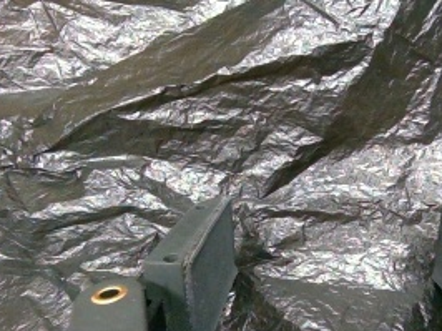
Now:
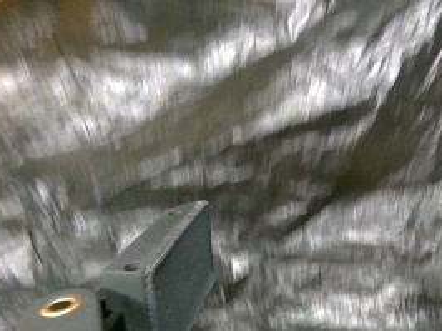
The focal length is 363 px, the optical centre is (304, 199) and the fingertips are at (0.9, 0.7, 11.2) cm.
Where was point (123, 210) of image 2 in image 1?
[94, 146]
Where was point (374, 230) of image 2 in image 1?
[363, 184]
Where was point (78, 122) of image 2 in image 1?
[49, 58]
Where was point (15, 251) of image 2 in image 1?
out of view
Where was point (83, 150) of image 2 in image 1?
[53, 88]
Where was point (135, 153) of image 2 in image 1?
[110, 88]
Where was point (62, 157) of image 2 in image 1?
[28, 93]
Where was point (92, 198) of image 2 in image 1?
[60, 133]
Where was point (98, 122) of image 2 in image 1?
[72, 59]
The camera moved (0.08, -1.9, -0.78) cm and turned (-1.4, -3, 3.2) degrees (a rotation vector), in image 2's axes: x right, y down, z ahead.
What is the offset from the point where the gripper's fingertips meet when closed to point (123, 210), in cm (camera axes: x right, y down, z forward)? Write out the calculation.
Match in image 1: (94, 146)
Lens distortion: small
Without the rotation = (94, 146) rotated by (1.4, 3, -3.2) degrees = (115, 150)
Shift in y = 150 - 210 = -60 px
Pixels from centre = 150 - 199 = -49 px
Depth = (focal length * move down - pixels from centre * move ahead) / shift = (363 * (-1.9) - (-49) * (-0.78)) / (-60) = (-689.7 - 38.22) / (-60) = -727.92 / (-60) = 12.1 cm
Right of the camera = (x - centre x) * depth / focal length = (123 - 304) * 12.1 / 363 = -6.0 cm
Down from the camera = (y - centre y) * depth / focal length = (210 - 199) * 12.1 / 363 = 0.4 cm
Offset = (right, down, depth) - fingertips = (-6.0, 0.4, 12.1) - (0.9, 0.7, 11.2) = (-6.9, -0.3, 0.9) cm
Between the fingers? no
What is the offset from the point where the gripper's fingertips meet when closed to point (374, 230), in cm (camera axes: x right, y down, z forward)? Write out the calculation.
Match in image 1: (363, 184)
Lens distortion: small
Without the rotation = (363, 184) rotated by (1.4, 3, -3.2) degrees = (382, 171)
Shift in y = 171 - 230 = -59 px
Pixels from centre = 171 - 199 = -28 px
Depth = (focal length * move down - pixels from centre * move ahead) / shift = (363 * (-1.9) - (-28) * (-0.78)) / (-59) = (-689.7 - 21.84) / (-59) = -711.54 / (-59) = 12.1 cm
Right of the camera = (x - centre x) * depth / focal length = (374 - 304) * 12.1 / 363 = 2.3 cm
Down from the camera = (y - centre y) * depth / focal length = (230 - 199) * 12.1 / 363 = 1.0 cm
Offset = (right, down, depth) - fingertips = (2.3, 1.0, 12.1) - (0.9, 0.7, 11.2) = (1.4, 0.3, 0.9) cm
Between the fingers? maybe
